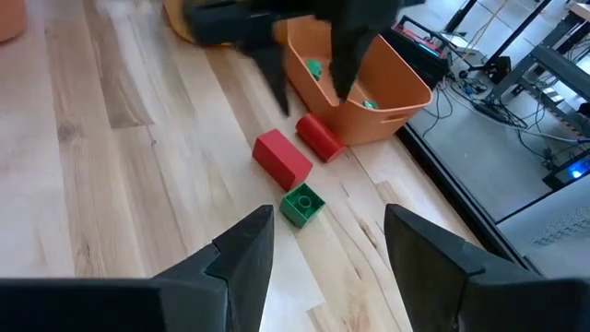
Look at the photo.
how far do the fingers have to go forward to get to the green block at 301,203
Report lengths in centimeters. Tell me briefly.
I'd say 17.6 cm.
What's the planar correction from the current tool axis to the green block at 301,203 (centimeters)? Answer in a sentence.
It's 1.0 cm left and 8.5 cm down in the gripper's frame.
